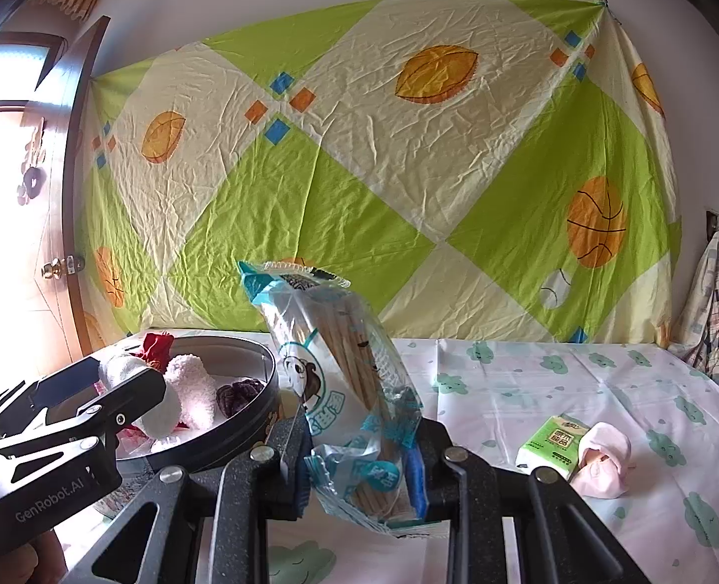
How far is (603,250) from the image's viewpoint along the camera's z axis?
0.406 metres

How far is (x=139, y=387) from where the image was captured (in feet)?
0.369

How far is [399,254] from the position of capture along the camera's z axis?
48.0cm

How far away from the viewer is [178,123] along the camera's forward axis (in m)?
0.491

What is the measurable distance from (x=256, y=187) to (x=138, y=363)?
41.4cm

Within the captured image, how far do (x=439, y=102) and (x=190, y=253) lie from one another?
20.93 inches

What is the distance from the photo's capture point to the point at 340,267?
1.634 ft

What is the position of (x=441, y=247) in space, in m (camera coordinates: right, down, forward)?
(0.130, -0.072, 0.469)

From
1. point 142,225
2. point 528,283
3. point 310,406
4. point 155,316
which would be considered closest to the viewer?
point 310,406

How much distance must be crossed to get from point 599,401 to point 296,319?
1.230ft

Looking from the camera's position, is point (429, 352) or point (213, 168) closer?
point (429, 352)

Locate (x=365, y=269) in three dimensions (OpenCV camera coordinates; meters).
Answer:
(0.009, -0.037, 0.494)

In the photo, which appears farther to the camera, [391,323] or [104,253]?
[104,253]

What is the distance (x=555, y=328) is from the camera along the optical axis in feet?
1.502

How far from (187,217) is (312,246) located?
0.277 metres

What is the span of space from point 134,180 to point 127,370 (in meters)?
0.642

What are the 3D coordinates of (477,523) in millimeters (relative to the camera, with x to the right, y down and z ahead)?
(25, 47, 47)

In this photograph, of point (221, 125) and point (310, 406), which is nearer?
point (310, 406)

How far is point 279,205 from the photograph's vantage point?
0.490 meters

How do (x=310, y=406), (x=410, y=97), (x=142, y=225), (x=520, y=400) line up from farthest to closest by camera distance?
(x=142, y=225) → (x=410, y=97) → (x=520, y=400) → (x=310, y=406)

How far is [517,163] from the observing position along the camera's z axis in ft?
1.335

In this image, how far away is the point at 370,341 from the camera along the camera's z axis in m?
0.098

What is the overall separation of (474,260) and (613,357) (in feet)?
0.979
